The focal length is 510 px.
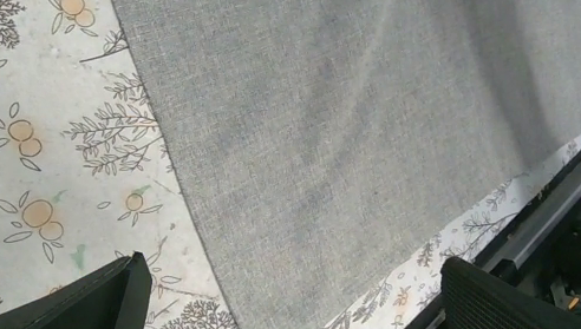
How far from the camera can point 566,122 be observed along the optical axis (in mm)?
455

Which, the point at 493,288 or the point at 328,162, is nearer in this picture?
the point at 493,288

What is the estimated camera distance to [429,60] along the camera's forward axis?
0.36 m

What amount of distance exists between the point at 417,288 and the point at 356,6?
0.643 ft

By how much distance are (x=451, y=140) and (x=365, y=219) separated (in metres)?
0.10

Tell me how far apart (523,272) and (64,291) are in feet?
1.29

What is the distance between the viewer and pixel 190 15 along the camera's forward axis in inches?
10.30

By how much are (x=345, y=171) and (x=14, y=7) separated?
0.19m

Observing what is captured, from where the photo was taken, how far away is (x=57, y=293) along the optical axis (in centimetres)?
11.0

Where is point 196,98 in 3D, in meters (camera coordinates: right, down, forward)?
(-0.048, -0.033, 0.264)

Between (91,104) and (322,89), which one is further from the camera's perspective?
(322,89)

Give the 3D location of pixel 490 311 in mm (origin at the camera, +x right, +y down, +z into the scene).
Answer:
(43, 32, 107)

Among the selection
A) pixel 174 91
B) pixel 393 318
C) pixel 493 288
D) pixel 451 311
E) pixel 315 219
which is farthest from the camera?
pixel 393 318

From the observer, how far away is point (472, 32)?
38.1 centimetres

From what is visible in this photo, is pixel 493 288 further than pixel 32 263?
No

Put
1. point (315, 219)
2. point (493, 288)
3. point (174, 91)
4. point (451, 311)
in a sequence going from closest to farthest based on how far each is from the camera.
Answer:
point (493, 288), point (451, 311), point (174, 91), point (315, 219)

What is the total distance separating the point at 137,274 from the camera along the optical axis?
0.14 metres

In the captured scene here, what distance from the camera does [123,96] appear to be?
244 mm

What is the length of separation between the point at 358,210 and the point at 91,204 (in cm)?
16.2

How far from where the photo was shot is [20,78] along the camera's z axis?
220 millimetres

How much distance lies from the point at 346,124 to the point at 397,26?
0.08 metres

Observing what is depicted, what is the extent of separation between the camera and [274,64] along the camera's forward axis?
0.947ft

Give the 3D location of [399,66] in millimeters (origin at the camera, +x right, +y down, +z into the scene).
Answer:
(72, -64, 341)
